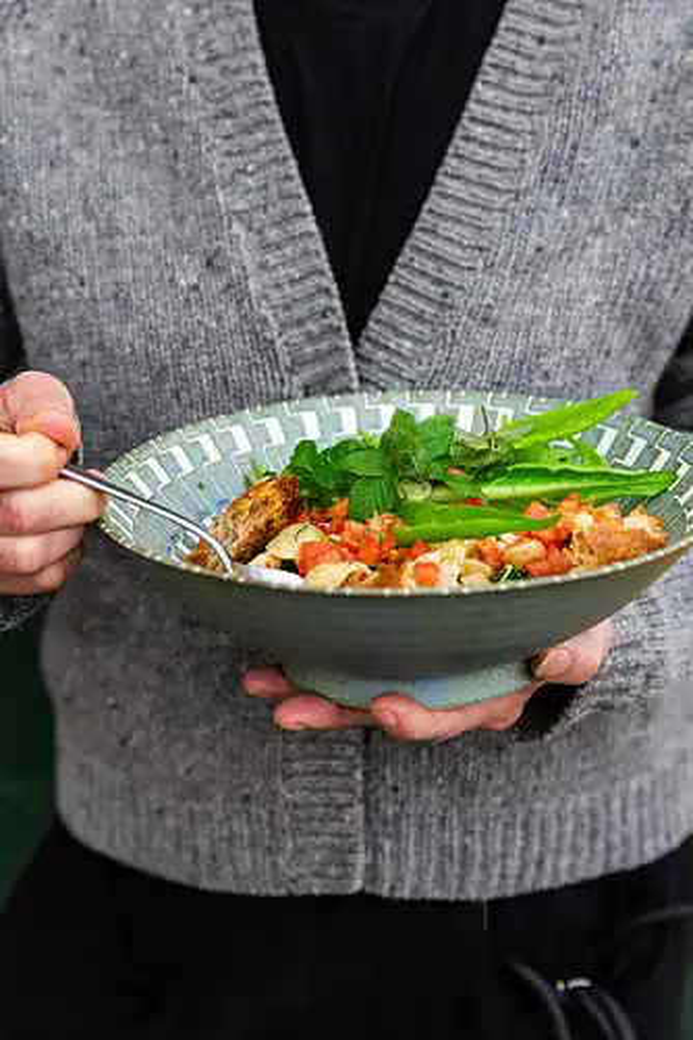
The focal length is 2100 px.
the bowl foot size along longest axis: 10.3 cm
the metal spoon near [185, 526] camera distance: 88.4 cm
